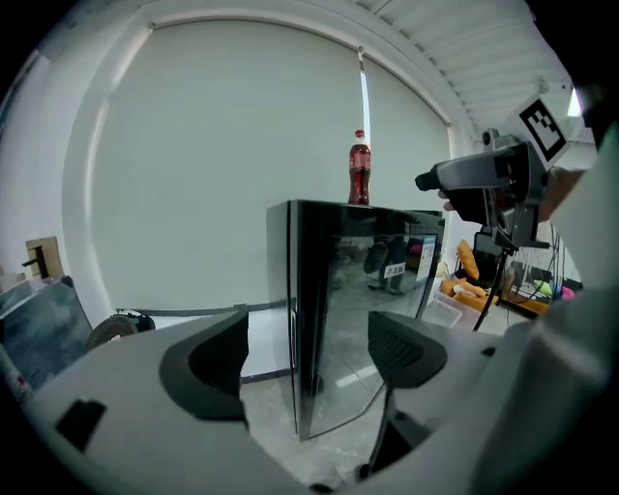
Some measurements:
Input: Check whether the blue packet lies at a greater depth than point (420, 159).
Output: I don't see any blue packet in this image.
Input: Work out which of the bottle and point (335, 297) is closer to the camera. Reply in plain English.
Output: Closer: point (335, 297)
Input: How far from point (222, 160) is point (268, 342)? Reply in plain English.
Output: Just about 95cm.
